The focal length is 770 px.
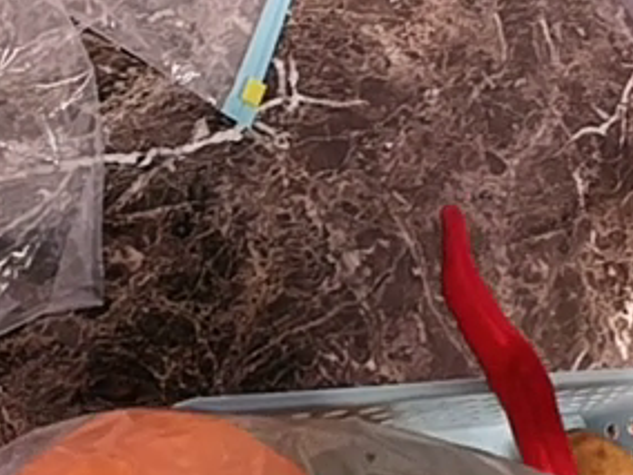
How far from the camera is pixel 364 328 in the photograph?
0.364 metres

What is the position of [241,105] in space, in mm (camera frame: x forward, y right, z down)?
(368, -35, -64)

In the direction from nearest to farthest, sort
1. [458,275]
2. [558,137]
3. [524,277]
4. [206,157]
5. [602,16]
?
[458,275] < [206,157] < [524,277] < [558,137] < [602,16]

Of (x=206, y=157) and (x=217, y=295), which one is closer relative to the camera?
(x=217, y=295)

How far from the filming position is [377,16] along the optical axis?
1.485 ft

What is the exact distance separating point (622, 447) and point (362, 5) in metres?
0.292

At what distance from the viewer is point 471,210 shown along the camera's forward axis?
0.430 metres

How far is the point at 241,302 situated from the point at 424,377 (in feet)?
0.333

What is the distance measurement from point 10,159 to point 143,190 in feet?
0.202

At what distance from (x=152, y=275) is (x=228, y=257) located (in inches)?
1.47

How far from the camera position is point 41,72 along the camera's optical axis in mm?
314

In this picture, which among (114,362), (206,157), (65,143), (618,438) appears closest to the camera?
(114,362)

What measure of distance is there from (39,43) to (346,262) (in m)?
0.177

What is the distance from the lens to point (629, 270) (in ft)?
1.608

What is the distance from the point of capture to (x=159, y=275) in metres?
0.323

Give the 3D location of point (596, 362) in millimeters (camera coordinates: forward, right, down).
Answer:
(442, 171, 72)

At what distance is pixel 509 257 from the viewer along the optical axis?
0.433 m

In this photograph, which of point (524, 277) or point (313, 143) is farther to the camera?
point (524, 277)

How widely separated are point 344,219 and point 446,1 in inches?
7.92

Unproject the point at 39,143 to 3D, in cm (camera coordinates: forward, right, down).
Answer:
(31.2, -11.7, -4.2)

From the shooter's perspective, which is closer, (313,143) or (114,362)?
(114,362)

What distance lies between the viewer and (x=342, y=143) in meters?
0.400

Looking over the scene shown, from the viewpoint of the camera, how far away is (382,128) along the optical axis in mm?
419
